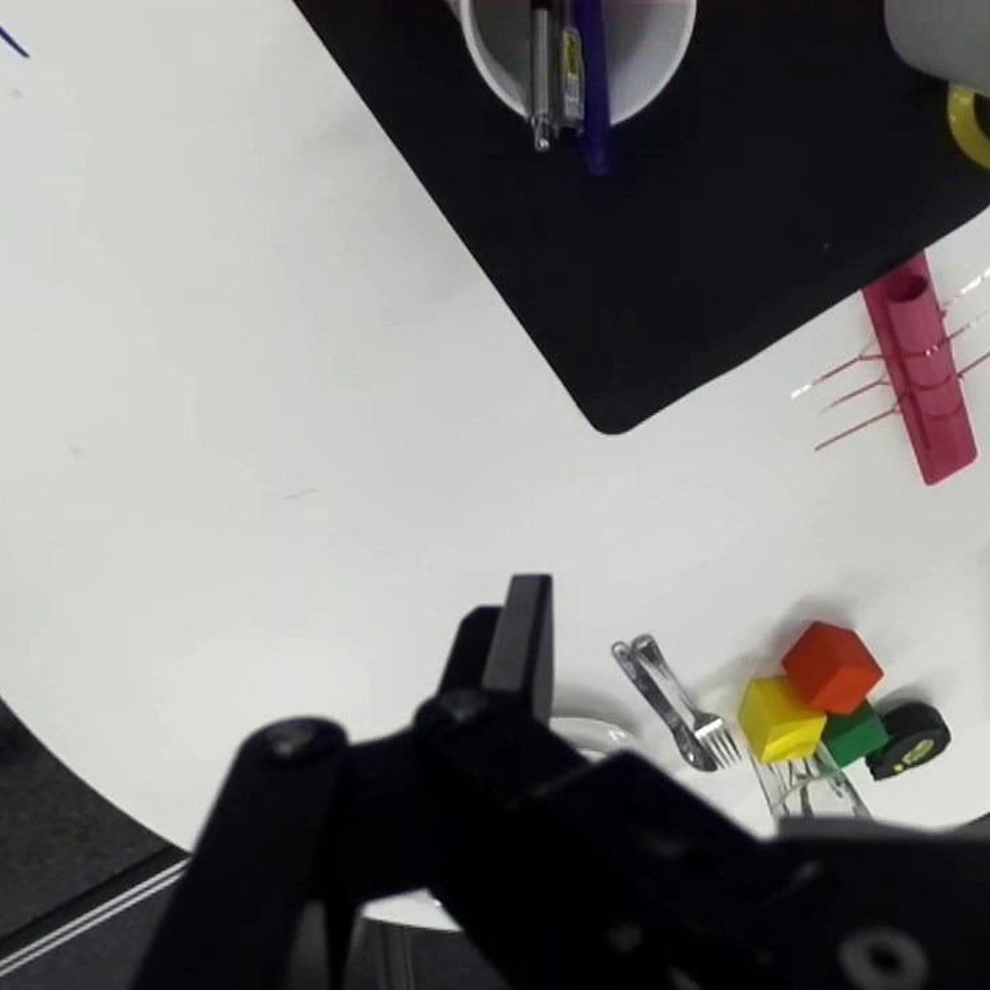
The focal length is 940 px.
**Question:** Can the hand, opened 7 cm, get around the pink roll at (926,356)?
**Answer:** yes

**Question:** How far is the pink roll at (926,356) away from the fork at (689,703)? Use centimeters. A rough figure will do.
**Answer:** My estimate is 34 cm.

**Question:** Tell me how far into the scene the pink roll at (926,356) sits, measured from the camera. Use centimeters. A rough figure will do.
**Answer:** I'd say 59 cm.

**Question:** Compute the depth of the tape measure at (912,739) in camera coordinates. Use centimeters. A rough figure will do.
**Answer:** 85 cm or so.

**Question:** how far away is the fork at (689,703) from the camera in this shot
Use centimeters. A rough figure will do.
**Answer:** About 77 cm.

